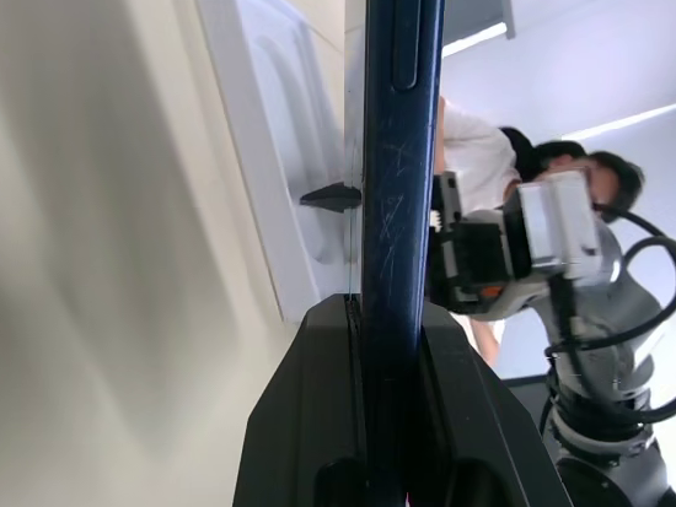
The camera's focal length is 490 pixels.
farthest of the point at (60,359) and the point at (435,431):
the point at (60,359)
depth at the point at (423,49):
2.6 inches
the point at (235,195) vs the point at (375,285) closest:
the point at (375,285)
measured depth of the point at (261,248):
8.9 inches
